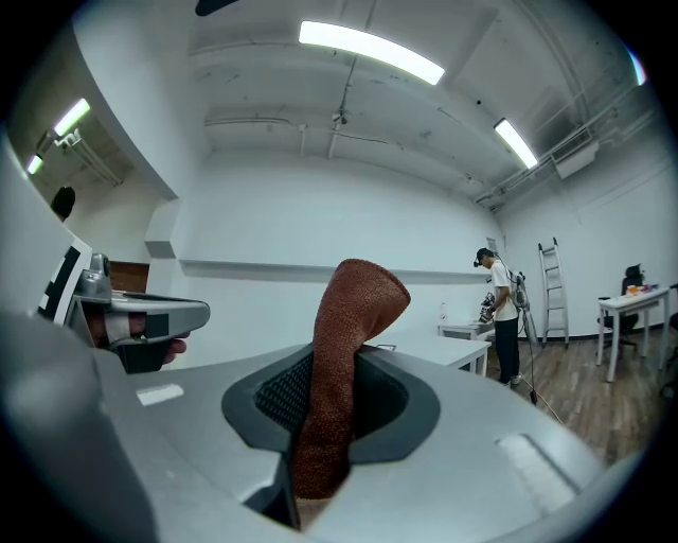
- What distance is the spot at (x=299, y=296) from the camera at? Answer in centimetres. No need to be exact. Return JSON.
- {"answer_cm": 158}
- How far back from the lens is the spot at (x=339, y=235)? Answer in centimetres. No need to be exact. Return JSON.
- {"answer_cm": 171}
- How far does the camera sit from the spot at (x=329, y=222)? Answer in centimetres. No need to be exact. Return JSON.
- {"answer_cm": 173}
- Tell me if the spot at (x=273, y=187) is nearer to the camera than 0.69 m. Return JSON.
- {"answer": false}
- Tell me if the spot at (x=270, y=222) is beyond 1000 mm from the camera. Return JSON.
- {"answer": true}
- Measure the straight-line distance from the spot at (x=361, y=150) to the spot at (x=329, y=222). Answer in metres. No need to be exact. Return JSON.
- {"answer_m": 1.19}
